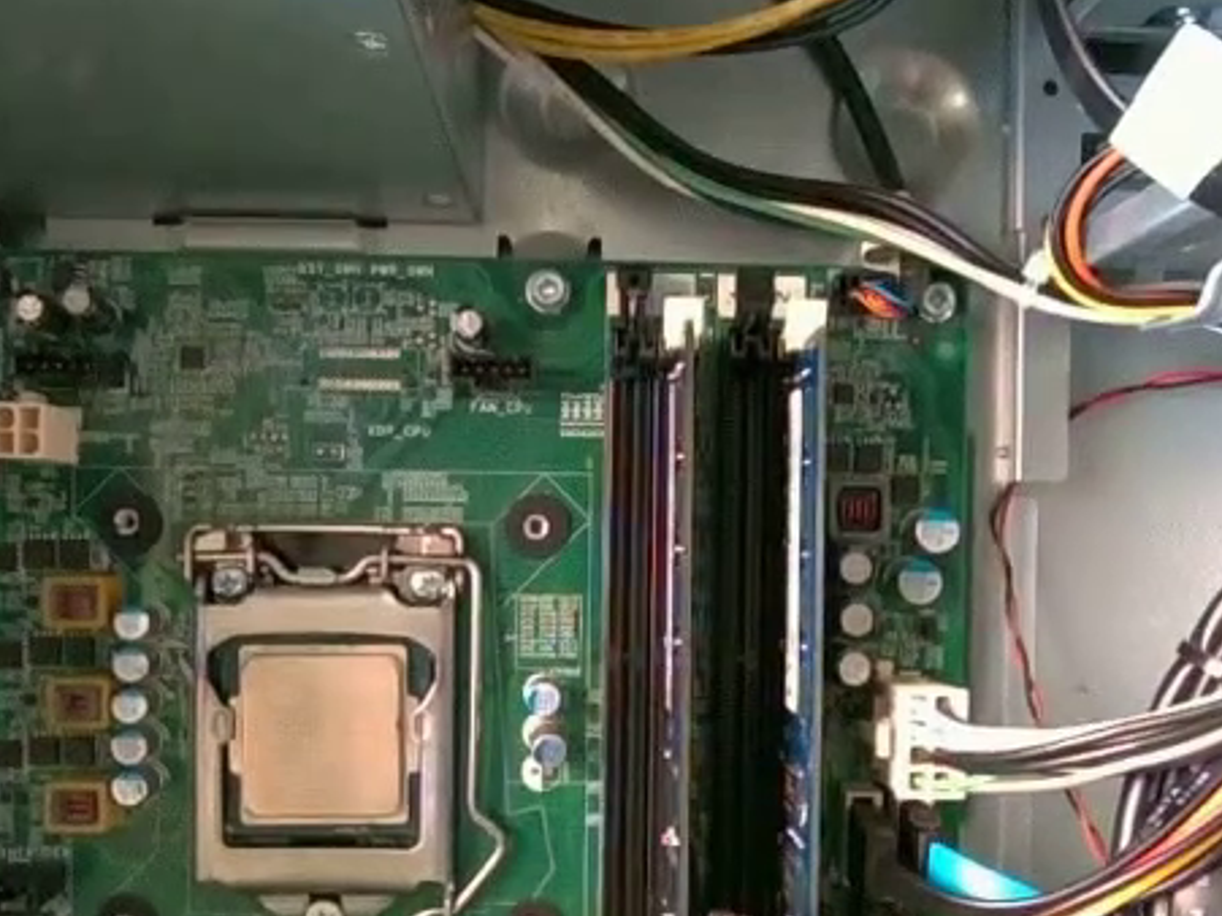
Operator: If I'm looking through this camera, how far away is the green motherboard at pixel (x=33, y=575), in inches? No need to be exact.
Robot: 8 in
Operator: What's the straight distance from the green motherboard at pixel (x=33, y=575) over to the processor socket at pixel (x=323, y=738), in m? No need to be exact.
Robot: 0.06 m
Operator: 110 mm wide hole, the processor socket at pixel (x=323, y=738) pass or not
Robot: yes
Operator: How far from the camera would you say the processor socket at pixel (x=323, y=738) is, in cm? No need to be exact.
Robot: 19 cm
